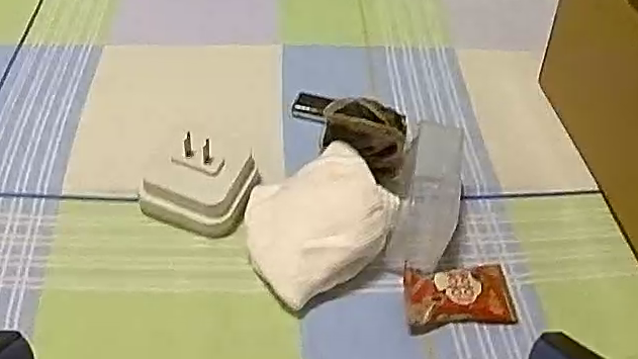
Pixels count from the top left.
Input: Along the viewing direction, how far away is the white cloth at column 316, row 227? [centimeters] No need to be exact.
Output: It's roughly 42 cm from the lens.
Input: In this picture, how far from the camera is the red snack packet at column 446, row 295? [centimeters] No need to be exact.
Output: About 41 cm.
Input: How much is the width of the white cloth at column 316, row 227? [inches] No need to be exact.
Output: Roughly 3 in.
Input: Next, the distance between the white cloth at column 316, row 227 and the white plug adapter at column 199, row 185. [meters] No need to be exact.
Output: Straight line: 0.08 m.
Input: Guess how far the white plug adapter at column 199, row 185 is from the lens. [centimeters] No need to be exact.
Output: Roughly 45 cm.
